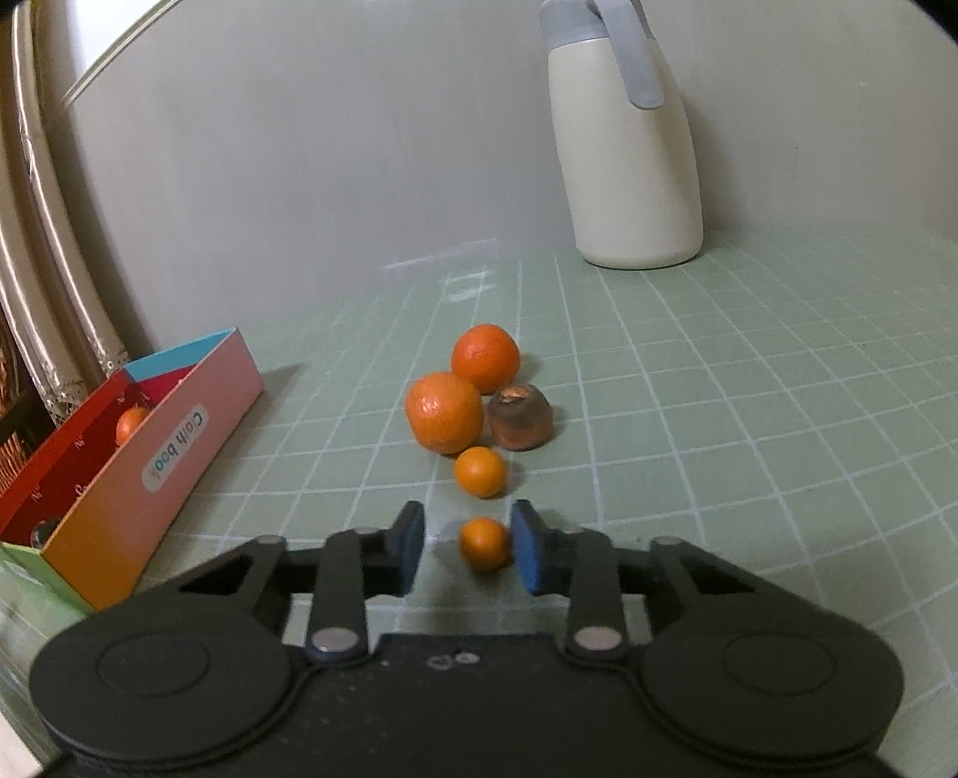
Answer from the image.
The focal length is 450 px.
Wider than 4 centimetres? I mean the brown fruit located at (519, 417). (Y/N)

N

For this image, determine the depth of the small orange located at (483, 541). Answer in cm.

Close to 14.5 centimetres.

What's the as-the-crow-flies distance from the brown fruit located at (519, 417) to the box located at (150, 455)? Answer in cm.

About 20.6 centimetres.

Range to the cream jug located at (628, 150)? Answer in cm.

29.3 centimetres from the camera.

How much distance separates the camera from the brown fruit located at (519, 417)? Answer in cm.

Estimated at 19.1 centimetres.

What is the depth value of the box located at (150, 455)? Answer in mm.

Estimated at 208 millimetres.

